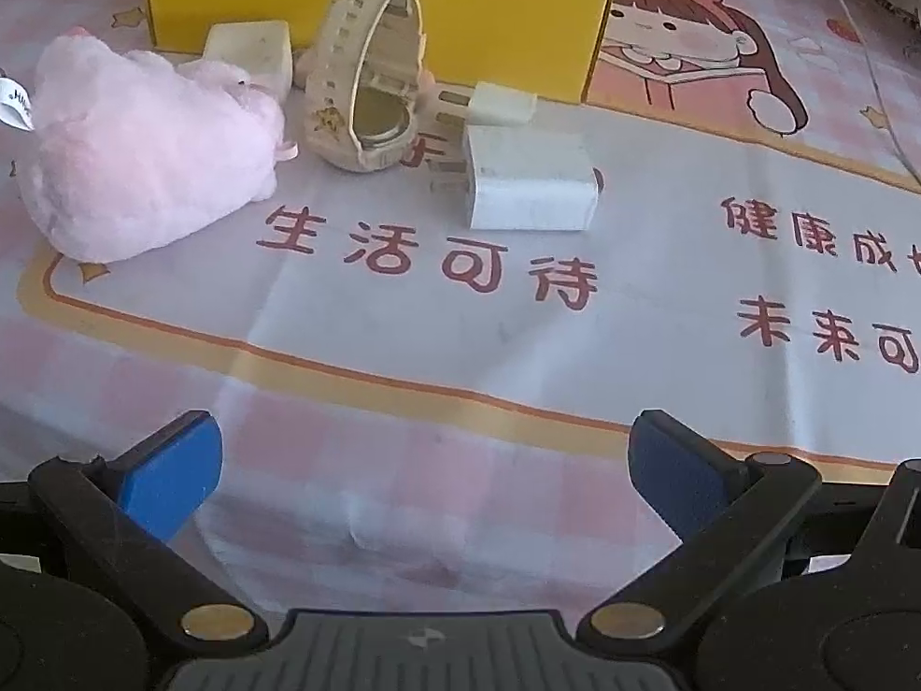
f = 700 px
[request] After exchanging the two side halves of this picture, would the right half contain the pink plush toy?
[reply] yes
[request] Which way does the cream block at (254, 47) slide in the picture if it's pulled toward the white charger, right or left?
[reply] right
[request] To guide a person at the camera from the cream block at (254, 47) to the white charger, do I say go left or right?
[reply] right
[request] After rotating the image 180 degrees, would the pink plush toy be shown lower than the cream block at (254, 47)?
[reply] no
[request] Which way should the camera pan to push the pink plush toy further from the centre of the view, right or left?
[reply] right
